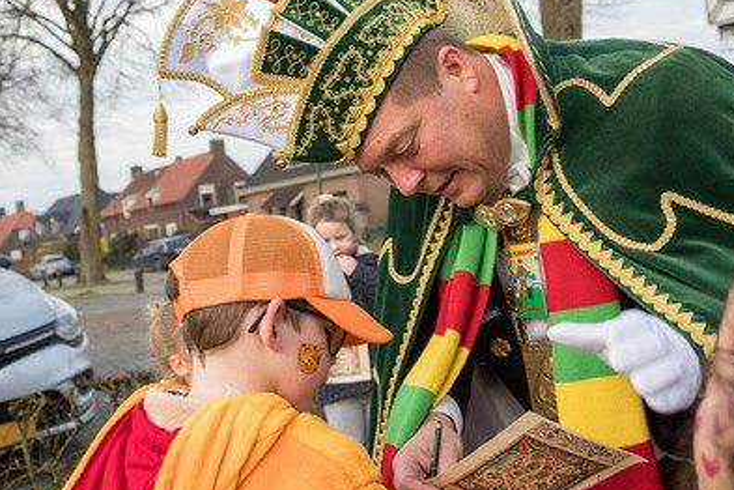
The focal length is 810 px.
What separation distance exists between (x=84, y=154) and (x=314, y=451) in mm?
20568

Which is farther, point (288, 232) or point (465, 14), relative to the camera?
point (465, 14)

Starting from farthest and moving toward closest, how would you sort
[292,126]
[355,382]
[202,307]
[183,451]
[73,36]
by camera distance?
[73,36]
[355,382]
[292,126]
[202,307]
[183,451]

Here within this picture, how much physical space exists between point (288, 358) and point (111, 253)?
5291 cm

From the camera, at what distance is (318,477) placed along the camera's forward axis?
1406mm

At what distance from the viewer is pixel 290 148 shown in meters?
2.10

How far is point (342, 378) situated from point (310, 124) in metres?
2.39

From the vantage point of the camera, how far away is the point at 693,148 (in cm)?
188

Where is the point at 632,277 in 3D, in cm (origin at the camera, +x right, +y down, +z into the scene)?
(59, 7, 184)

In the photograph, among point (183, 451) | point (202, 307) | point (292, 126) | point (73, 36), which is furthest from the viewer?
point (73, 36)

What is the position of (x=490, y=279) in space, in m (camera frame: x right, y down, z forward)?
(0.33, 0.09, 2.22)

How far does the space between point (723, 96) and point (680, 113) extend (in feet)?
0.38

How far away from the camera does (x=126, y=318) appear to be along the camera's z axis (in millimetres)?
14449

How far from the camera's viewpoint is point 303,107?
2069 mm

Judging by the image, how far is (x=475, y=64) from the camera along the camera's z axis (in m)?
2.11

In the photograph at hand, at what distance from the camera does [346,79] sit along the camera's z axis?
205 cm

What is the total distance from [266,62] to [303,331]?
773 mm

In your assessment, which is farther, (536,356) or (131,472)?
(536,356)

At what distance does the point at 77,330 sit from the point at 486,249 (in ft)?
12.6

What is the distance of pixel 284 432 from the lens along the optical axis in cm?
146

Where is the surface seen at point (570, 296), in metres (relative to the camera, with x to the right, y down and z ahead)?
(0.48, 0.12, 1.98)

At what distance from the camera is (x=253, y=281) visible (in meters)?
1.71

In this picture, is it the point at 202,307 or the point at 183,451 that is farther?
the point at 202,307
